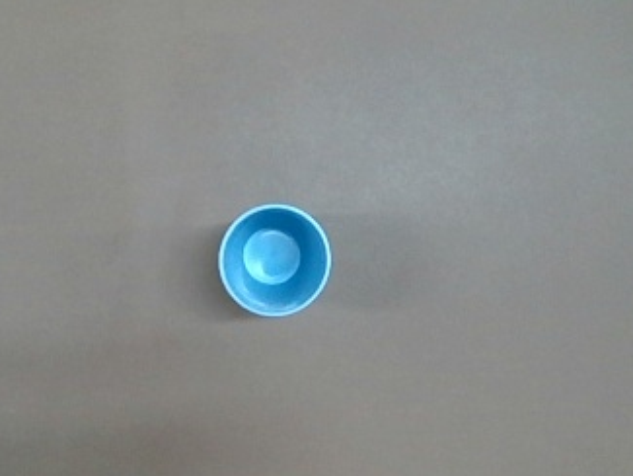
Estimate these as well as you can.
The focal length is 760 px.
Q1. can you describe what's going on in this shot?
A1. a single blue cup sits upright on a plain grey-brown surface, seen from almost straight above. it looks empty, and there are soft shadows on either side of it. nothing else is on the surface.

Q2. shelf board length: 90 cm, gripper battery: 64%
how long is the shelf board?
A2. 90 cm

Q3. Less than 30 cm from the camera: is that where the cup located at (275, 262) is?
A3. no

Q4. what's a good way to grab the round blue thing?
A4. pinch it gently by the rim

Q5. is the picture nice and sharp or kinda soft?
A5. a bit soft and grainy

